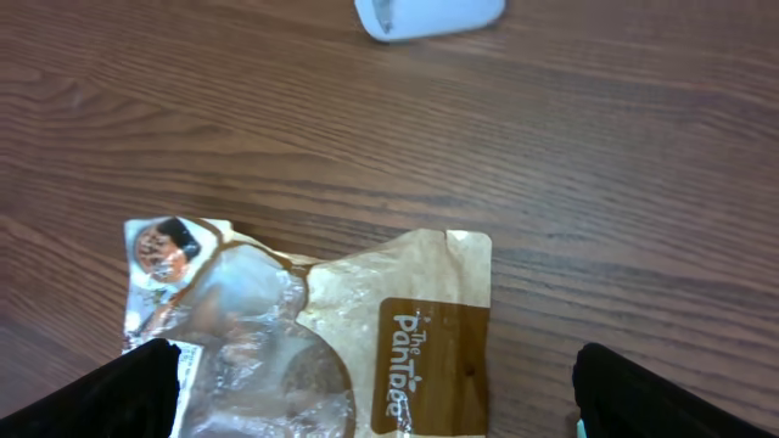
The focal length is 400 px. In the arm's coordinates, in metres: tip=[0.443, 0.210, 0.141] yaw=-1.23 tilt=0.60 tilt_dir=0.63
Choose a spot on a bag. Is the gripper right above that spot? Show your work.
Bag: pixel (329, 329)
Spot straight below the gripper: (429, 313)
Offset right in the picture ≈ -0.054 m
Offset up in the picture ≈ -0.008 m
Picture right, in the arm's axes = (cos(yaw), sin(yaw)) = (cos(-1.23), sin(-1.23)) = (0.334, -0.942)
Picture up, in the arm's axes = (-sin(yaw), cos(yaw)) = (0.942, 0.334)
Move = offset right × picture right + offset up × picture up = -0.054 × (0.334, -0.942) + (-0.008) × (0.942, 0.334) = (-0.026, 0.048) m
Target = tip + move = (0.443, 0.210) + (-0.026, 0.048) = (0.417, 0.258) m
Length of the move = √((-0.026)² + 0.048²) = 0.055 m
Lined up (within 0.02 m)? 0.055 ≥ 0.02, so no
